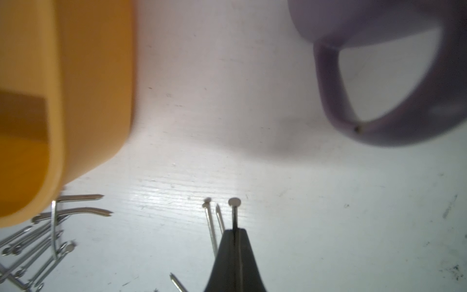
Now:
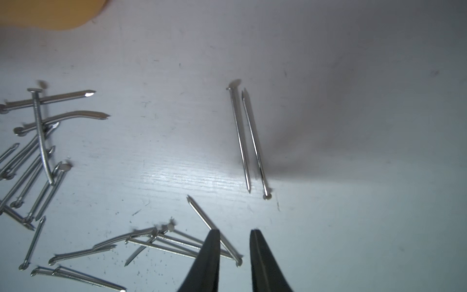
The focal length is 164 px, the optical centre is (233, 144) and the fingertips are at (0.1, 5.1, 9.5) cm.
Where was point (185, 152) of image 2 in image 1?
[171, 241]
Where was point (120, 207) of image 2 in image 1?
[113, 279]
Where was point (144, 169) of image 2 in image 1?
[136, 251]
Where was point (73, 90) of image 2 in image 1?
[86, 193]
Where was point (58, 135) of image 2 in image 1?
[68, 222]
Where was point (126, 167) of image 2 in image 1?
[122, 249]
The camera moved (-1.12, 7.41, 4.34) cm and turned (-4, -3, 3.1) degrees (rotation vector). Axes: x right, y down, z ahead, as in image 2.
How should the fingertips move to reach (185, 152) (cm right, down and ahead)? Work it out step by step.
Same point in image 1: (171, 241)
Lens distortion: small
Without the rotation = (171, 241) rotated by (4, 3, -3.1) degrees = (187, 227)
Shift in y = 227 - 152 = 75 px
Pixels from centre = 227 - 144 = 83 px
Depth = (focal length * move down - pixels from centre * move ahead) / shift = (164 * 7.41 - 83 * 4.34) / 75 = (1215.24 - 360.22) / 75 = 855.02 / 75 = 11.4 cm
Right of the camera = (x - centre x) * depth / focal length = (185 - 233) * 11.4 / 164 = -3.3 cm
Down from the camera = (y - centre y) * depth / focal length = (152 - 144) * 11.4 / 164 = 0.6 cm
From the fingertips = (right, down, depth) - fingertips = (-3.3, 0.6, 11.4) - (0.1, 5.1, 9.5) = (-3.4, -4.5, 1.9) cm
Between the fingers? no
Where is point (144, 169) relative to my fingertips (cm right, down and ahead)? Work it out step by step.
Same point in image 1: (136, 251)
Lens distortion: small, but non-square pixels can throw off triangulation
Depth by eye ≈ 13.1 cm
Right of the camera = (x - centre x) * depth / focal length = (144 - 233) * 13.1 / 164 = -7.1 cm
Down from the camera = (y - centre y) * depth / focal length = (169 - 144) * 13.1 / 164 = 2.0 cm
From the fingertips = (right, down, depth) - fingertips = (-7.1, 2.0, 13.1) - (0.1, 5.1, 9.5) = (-7.2, -3.1, 3.6) cm
Between the fingers? no
